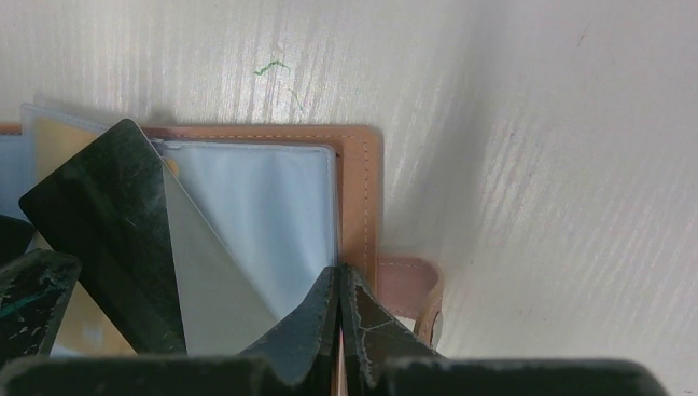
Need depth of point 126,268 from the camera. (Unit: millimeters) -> 150
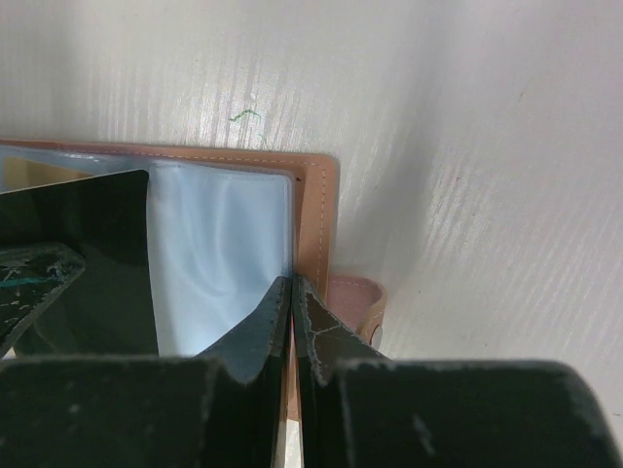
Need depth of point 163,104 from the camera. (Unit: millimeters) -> 143
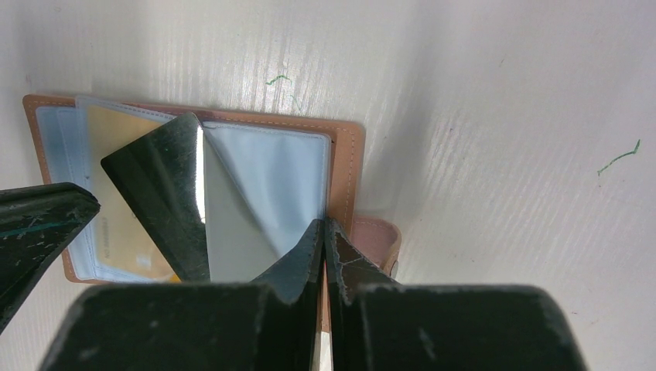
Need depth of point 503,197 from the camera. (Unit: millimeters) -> 137
